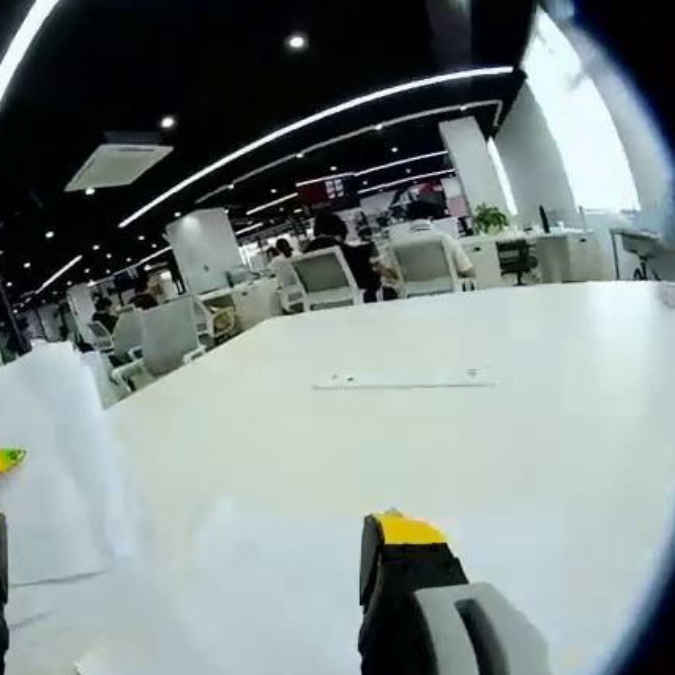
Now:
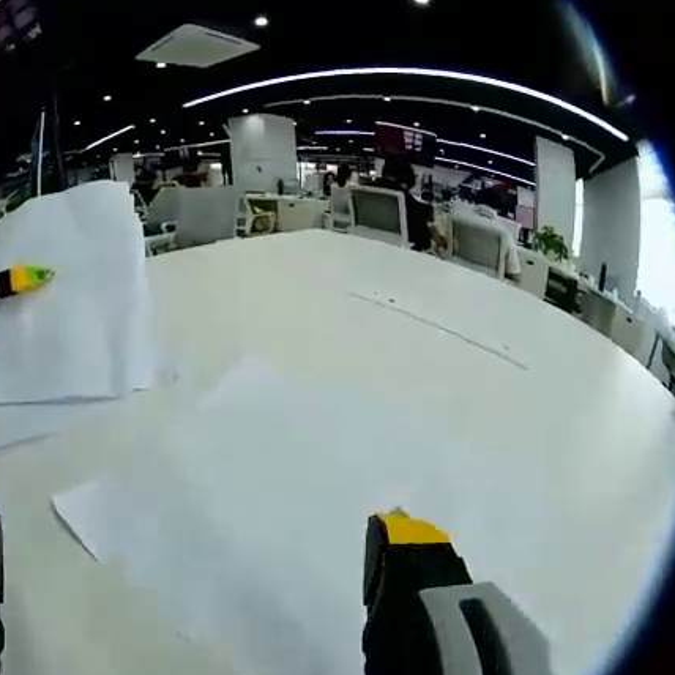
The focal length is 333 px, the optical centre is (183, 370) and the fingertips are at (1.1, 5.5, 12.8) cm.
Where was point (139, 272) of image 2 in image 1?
[103, 437]
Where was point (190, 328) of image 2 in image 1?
[161, 480]
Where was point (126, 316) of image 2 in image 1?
[100, 484]
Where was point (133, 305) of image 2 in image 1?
[104, 472]
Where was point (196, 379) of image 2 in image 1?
[178, 532]
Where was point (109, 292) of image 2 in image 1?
[79, 461]
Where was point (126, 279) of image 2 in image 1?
[93, 447]
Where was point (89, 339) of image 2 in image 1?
[70, 518]
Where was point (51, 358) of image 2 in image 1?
[40, 536]
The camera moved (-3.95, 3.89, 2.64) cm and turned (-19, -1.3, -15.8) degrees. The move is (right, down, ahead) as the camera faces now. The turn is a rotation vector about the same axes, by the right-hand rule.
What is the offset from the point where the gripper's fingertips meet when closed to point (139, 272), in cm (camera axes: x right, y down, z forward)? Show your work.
Same point in image 1: (103, 437)
Lens distortion: too large to triangulate
Estimated depth ~ 32.4 cm
Right of the camera ~ -4.5 cm
Down from the camera ~ -9.9 cm
Offset = (right, down, depth) - fingertips = (-4.5, -9.9, 32.4) - (1.1, 5.5, 12.8) = (-5.6, -15.4, 19.6) cm
Between the fingers? no
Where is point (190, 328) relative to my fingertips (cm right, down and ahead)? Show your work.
Same point in image 1: (161, 480)
Lens distortion: small
Without the rotation = (161, 480) rotated by (19, 1.3, 15.8) degrees = (157, 359)
Disparity in x = 157 - 190 = -33 px
Pixels from centre = 157 - 183 = -26 px
Depth = (focal length * move right - pixels from centre * move ahead) / disparity = (333 * (-3.95) - (-26) * 2.64) / (-33) = (-1315.35 - (-68.64)) / (-33) = -1246.71 / (-33) = 37.8 cm
Right of the camera = (x - centre x) * depth / focal length = (190 - 183) * 37.8 / 333 = 0.8 cm
Down from the camera = (y - centre y) * depth / focal length = (328 - 370) * 37.8 / 333 = -4.8 cm
Offset = (right, down, depth) - fingertips = (0.8, -4.8, 37.8) - (1.1, 5.5, 12.8) = (-0.3, -10.3, 25.0) cm
Between the fingers? no
